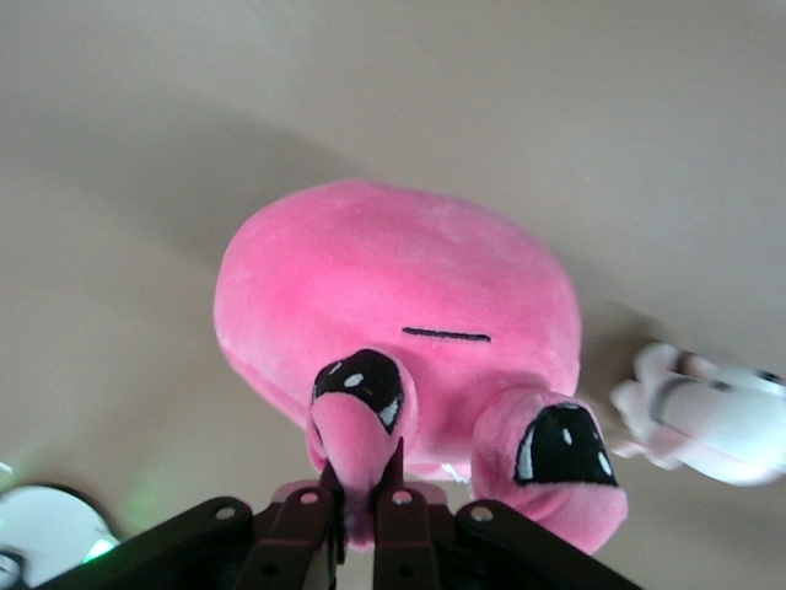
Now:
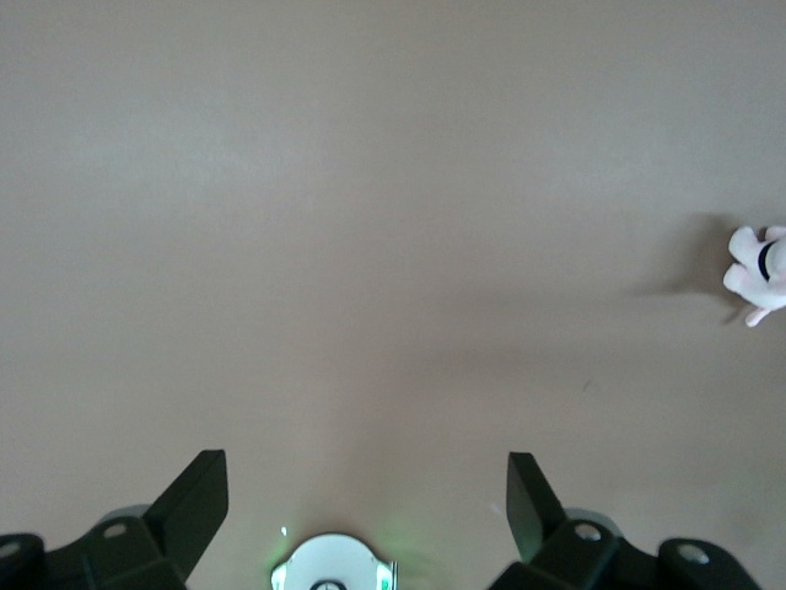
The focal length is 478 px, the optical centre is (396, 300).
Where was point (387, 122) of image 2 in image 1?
[264, 22]
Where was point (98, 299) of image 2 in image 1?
out of view
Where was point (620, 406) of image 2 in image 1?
hidden
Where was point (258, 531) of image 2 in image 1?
out of view
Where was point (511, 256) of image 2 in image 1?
hidden
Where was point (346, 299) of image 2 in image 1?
[147, 238]
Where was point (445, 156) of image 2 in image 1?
[330, 104]
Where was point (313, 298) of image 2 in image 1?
[103, 220]
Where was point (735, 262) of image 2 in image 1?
[632, 378]
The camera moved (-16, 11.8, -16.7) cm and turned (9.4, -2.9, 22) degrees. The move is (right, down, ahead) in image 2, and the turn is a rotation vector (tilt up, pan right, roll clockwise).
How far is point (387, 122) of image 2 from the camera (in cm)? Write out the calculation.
Match in image 1: (264, 22)
Lens distortion: small
Without the rotation = (264, 22) rotated by (-9.4, 2.9, -22) degrees = (225, 178)
Shift in x = 225 - 387 = -162 px
Pixels from centre = 225 - 396 = -171 px
Depth = (focal length · move right - pixels from centre · move ahead) / shift = (478 · (-16) - (-171) · (-16.7)) / (-162) = (-7648 - 2855.7) / (-162) = -10503.7 / (-162) = 64.8 cm
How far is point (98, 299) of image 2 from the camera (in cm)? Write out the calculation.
Match in image 1: out of view, so can't triangulate
Depth by eye ≈ 66.0 cm
